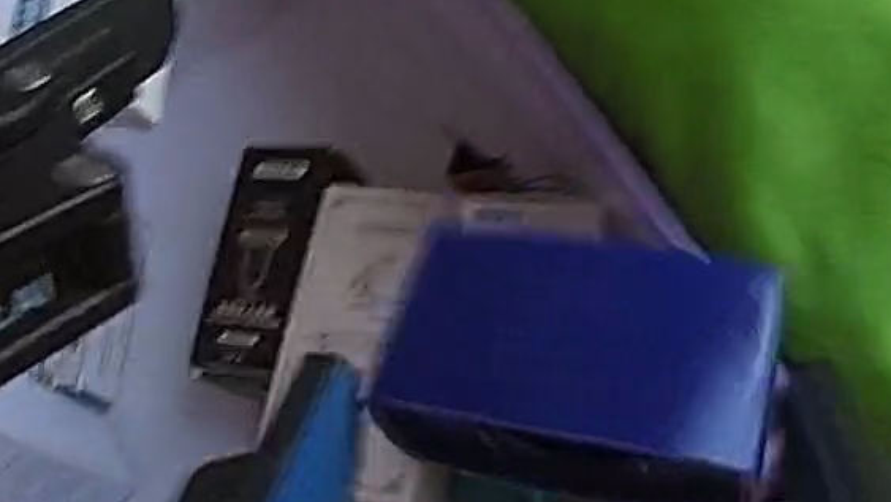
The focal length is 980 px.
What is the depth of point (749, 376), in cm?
10.7
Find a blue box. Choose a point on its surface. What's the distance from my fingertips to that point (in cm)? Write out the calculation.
Where the fingertips would meet: at (578, 390), depth ≈ 12.9 cm
Blue box: at (543, 361), depth ≈ 10.8 cm
Ahead = object depth − fingertip depth = 10.8 − 12.9 = -2.1 cm
Right of the fingertips ≈ -0.4 cm
Down from the fingertips ≈ -0.9 cm
Total distance = √(ahead² + right² + down²) = √((-2.1)² + (-0.4)² + (-0.9)²) = 2.3 cm
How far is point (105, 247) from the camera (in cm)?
10.4
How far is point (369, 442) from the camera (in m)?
0.254
